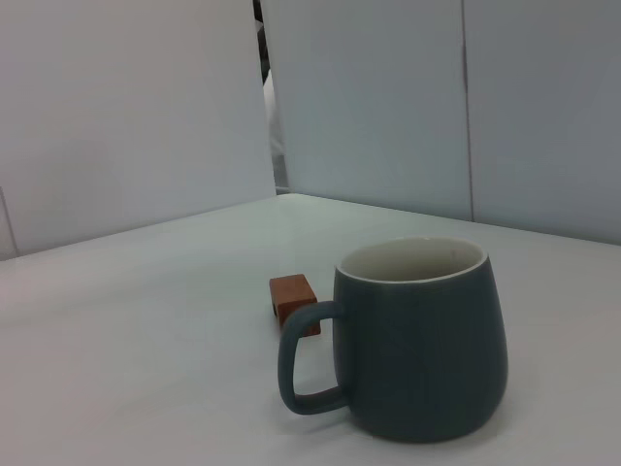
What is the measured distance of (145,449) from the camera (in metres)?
0.320

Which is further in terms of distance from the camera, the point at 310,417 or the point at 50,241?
the point at 50,241

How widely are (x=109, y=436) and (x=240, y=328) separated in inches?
5.76

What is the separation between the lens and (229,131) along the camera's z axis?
937mm

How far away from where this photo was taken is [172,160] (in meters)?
0.894

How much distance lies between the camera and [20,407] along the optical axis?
1.253ft

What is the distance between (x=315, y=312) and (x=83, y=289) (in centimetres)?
40.2

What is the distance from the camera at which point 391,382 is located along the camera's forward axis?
11.25 inches

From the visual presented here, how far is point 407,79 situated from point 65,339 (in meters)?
0.483

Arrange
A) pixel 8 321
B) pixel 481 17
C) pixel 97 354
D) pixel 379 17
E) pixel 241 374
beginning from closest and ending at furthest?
1. pixel 241 374
2. pixel 97 354
3. pixel 8 321
4. pixel 481 17
5. pixel 379 17

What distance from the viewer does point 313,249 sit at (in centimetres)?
66.1

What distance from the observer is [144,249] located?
753 millimetres

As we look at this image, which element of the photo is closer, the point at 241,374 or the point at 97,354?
the point at 241,374

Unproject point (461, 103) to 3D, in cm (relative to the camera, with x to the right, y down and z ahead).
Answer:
(16.3, -14.8, 66.6)

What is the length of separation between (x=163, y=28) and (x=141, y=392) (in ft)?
2.035

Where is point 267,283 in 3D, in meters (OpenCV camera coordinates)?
(-0.048, 0.048, 0.566)

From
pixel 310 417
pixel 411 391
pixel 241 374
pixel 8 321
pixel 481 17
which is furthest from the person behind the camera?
pixel 481 17

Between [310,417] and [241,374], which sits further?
[241,374]

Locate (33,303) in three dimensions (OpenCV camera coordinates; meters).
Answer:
(-0.281, 0.068, 0.588)

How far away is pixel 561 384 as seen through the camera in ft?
1.102

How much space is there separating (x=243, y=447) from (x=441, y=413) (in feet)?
0.348

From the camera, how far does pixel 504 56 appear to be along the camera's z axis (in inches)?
23.83

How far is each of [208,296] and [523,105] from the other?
14.52 inches
